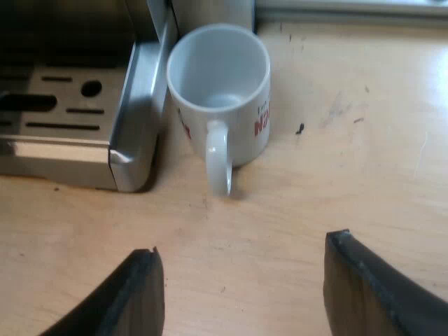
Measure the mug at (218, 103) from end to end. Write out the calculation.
True size ≈ 13.8 cm
Endpoints: (218, 24), (218, 194)
Size in the image = 194 - 24 = 170 px
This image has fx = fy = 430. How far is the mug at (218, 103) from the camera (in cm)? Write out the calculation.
Distance = focal length · true size / size in the image = 430 · 13.8 / 170 = 34.9 cm
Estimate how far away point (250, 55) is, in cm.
35.1
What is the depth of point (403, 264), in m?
0.35
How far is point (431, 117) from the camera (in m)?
0.41
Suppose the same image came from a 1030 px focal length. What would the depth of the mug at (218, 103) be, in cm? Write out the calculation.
Distance = focal length · true size / size in the image = 1030 · 13.8 / 170 = 83.6 cm
